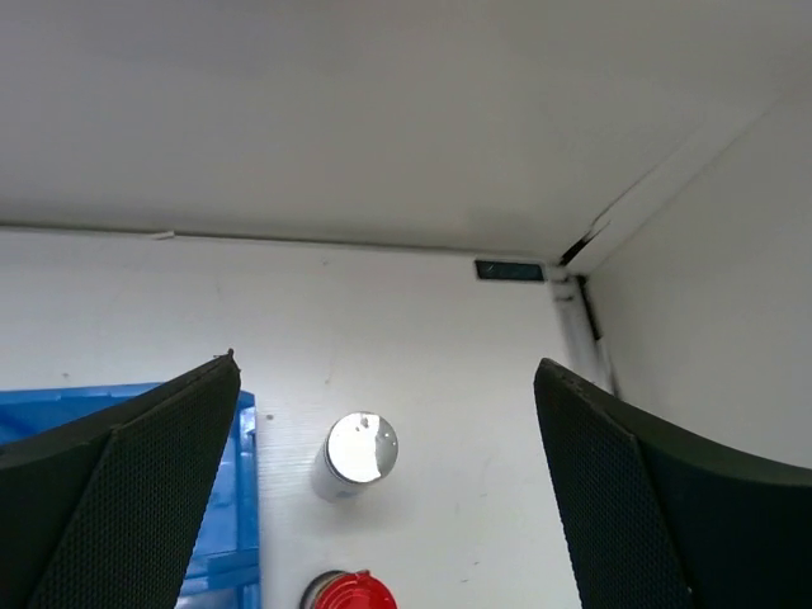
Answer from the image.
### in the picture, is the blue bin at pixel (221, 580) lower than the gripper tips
Yes

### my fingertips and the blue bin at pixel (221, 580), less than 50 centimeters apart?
Yes

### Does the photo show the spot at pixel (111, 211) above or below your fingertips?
Above

